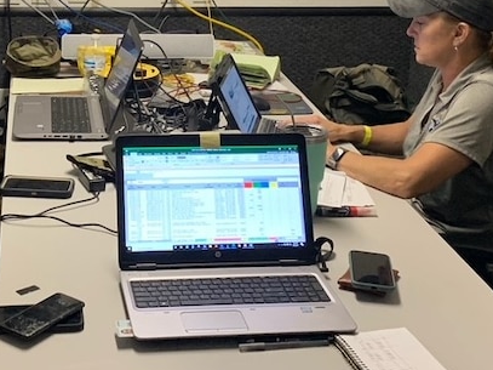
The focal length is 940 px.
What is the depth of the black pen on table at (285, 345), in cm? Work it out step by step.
Edge pixels: (237, 346), (332, 340)
True size across the view ≈ 16.2 cm
Size in pixels = √((332 − 237)² + (346 − 340)²) = 95 px
Distance = focal length × true size / size in pixels = 940 × 16.2 / 95 = 160.3 cm
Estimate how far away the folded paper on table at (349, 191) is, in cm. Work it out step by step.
Edge pixels: (316, 203), (375, 203)
True size across the view ≈ 14.0 cm
Size in pixels = 375 − 316 = 59 px
Distance = focal length × true size / size in pixels = 940 × 14.0 / 59 = 223.1 cm
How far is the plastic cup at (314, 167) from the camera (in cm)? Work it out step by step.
Edge pixels: (294, 124), (315, 210)
True size across the view ≈ 19.8 cm
Size in pixels = √((315 − 294)² + (210 − 124)²) = 89 px
Distance = focal length × true size / size in pixels = 940 × 19.8 / 89 = 209.1 cm
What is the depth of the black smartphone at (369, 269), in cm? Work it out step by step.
Edge pixels: (349, 272), (394, 272)
True size across the view ≈ 8.8 cm
Size in pixels = 394 − 349 = 45 px
Distance = focal length × true size / size in pixels = 940 × 8.8 / 45 = 183.8 cm
